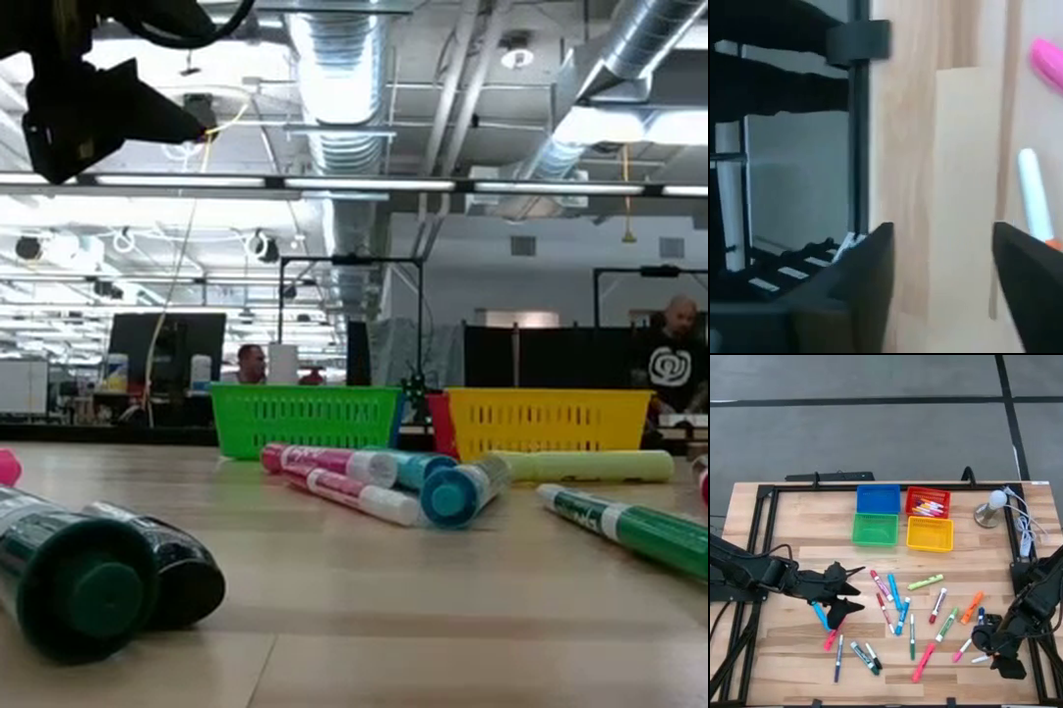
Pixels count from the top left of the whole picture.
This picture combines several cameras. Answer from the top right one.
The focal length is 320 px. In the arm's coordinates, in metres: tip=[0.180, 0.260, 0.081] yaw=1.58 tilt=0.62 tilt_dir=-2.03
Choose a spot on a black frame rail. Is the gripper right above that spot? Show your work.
Black frame rail: at (859, 147)
Spot straight below the gripper: (1014, 197)
Error right in the picture: about -0.116 m
Error up in the picture: about 0.029 m
Picture right, in the arm's axes = (cos(yaw), sin(yaw)) = (cos(1.58), sin(1.58)) = (-0.009, 1.000)
Picture up, in the arm's axes = (-sin(yaw), cos(yaw)) = (-1.000, -0.009)
Move = error right * picture right + error up * picture up = -0.116 * (-0.009, 1.000) + 0.029 * (-1.000, -0.009) = (-0.028, -0.116) m
Goal = tip + move = (0.180, 0.260) + (-0.028, -0.116) = (0.152, 0.144) m
Length of the move = sqrt((-0.028)^2 + (-0.116)^2) = 0.119 m
Lined up (within 0.02 m)? 0.119 >= 0.02, so no
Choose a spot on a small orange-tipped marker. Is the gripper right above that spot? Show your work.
Small orange-tipped marker: at (1036, 196)
Spot straight below the gripper: (1014, 197)
Error right in the picture: about 0.013 m
Error up in the picture: about 0.001 m
Picture right, in the arm's axes = (cos(yaw), sin(yaw)) = (cos(1.58), sin(1.58)) = (-0.009, 1.000)
Picture up, in the arm's axes = (-sin(yaw), cos(yaw)) = (-1.000, -0.009)
Move = error right * picture right + error up * picture up = 0.013 * (-0.009, 1.000) + 0.001 * (-1.000, -0.009) = (-0.001, 0.013) m
Goal = tip + move = (0.180, 0.260) + (-0.001, 0.013) = (0.179, 0.273) m
Length of the move = sqrt((-0.001)^2 + 0.013^2) = 0.013 m
Lined up (within 0.02 m)? 0.013 < 0.02, so yes
